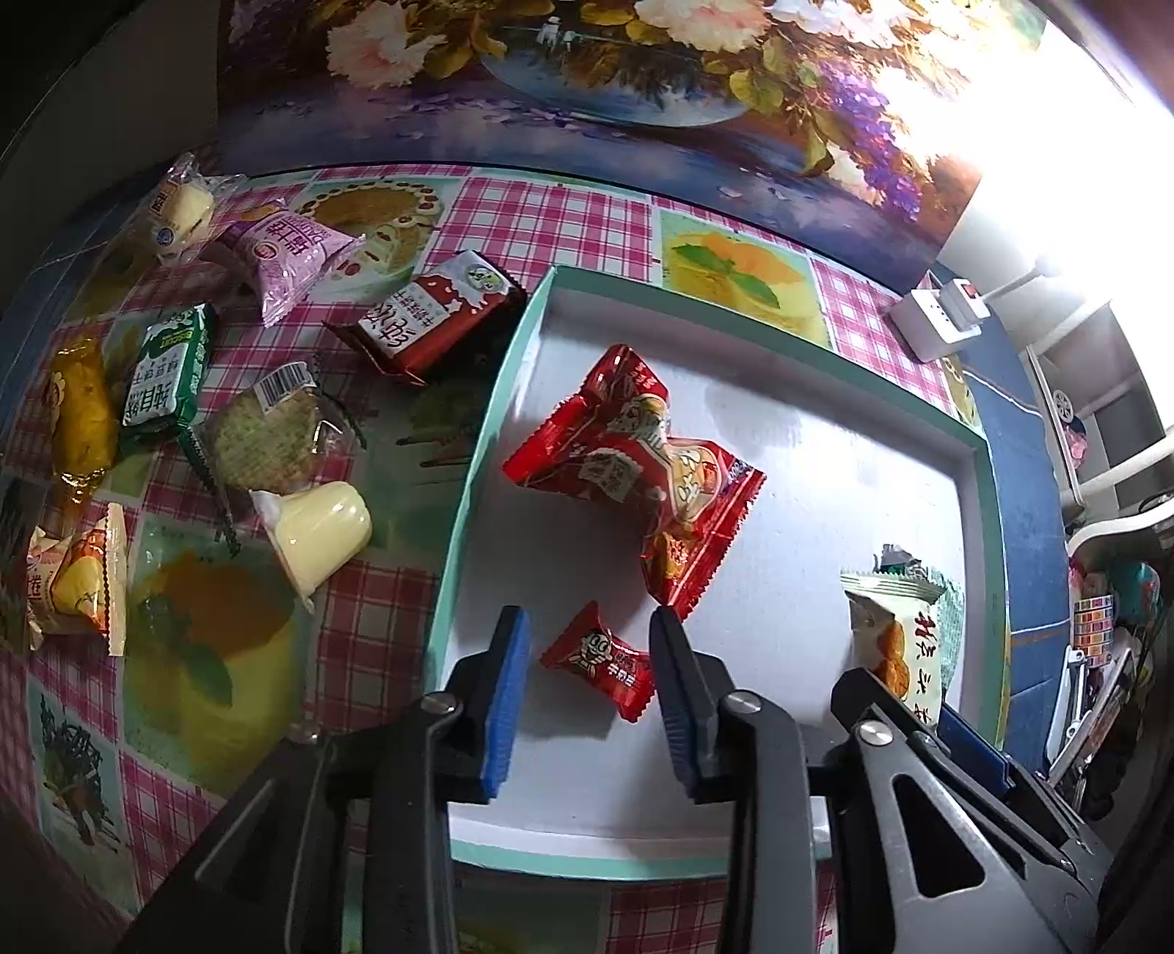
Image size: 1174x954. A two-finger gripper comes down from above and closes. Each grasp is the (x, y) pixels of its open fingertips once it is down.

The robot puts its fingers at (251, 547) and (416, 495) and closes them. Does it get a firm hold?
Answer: Yes

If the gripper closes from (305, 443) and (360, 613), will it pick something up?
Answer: No

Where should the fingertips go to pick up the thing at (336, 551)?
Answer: [[292, 631], [377, 470]]

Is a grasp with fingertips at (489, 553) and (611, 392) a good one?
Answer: No

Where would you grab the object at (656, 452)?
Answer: [[599, 568], [694, 423]]

